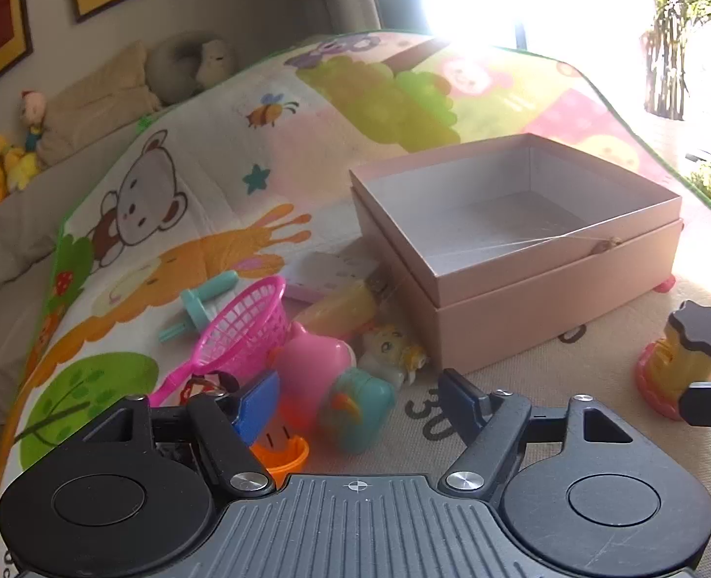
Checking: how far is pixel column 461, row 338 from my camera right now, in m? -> It's about 0.176 m away.
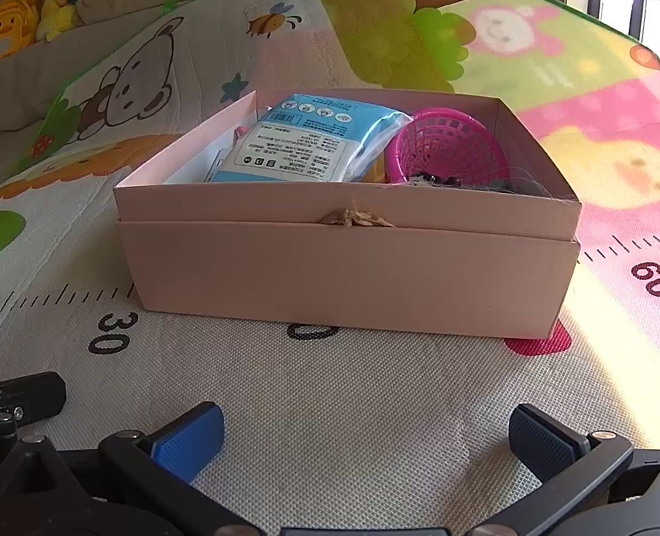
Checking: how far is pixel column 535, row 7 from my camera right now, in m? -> It's about 0.424 m away.
